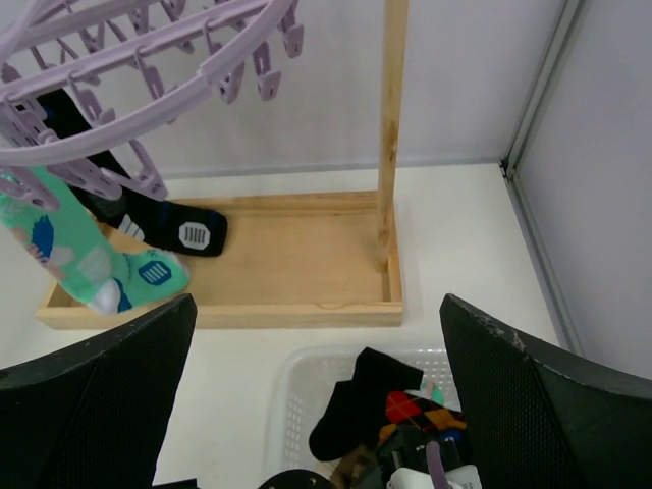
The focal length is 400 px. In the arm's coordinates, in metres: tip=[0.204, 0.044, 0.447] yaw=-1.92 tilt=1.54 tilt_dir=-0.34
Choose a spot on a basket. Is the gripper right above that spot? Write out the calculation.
Basket: pixel (309, 374)
Going straight down, the gripper lands at: (350, 481)
Offset right in the picture ≈ -0.046 m
Offset up in the picture ≈ 0.109 m
Picture right, in the arm's axes = (cos(yaw), sin(yaw)) = (cos(-1.92), sin(-1.92)) = (-0.342, -0.940)
Picture up, in the arm's axes = (-sin(yaw), cos(yaw)) = (0.940, -0.342)
Move = offset right × picture right + offset up × picture up = -0.046 × (-0.342, -0.940) + 0.109 × (0.940, -0.342) = (0.118, 0.006) m
New position = tip + move = (0.204, 0.044) + (0.118, 0.006) = (0.322, 0.050) m
Length of the move = √(0.118² + 0.006²) = 0.118 m
Lined up (within 0.02 m)? 0.118 ≥ 0.02, so no
